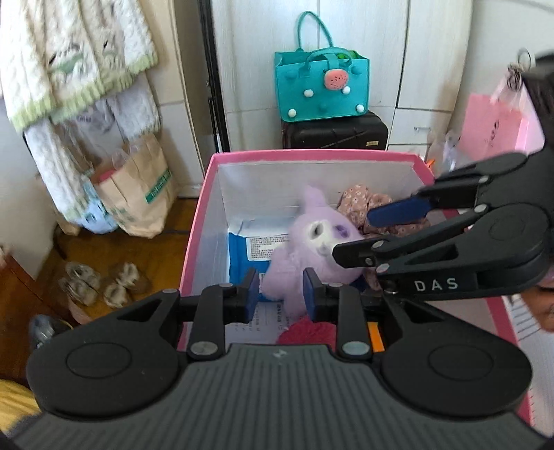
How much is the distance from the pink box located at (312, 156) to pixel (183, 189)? 113.3 centimeters.
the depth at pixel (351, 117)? 80.4 centimeters.
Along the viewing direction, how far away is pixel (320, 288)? 11.2 centimeters.
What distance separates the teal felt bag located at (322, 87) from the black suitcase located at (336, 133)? 15.5 centimeters.
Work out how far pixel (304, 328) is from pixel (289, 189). 13.4 centimeters.
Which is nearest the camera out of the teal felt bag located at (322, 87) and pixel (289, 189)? Pixel (289, 189).
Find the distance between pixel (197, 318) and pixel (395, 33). 105.8 centimeters.
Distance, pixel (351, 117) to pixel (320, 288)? 80.9 centimeters.
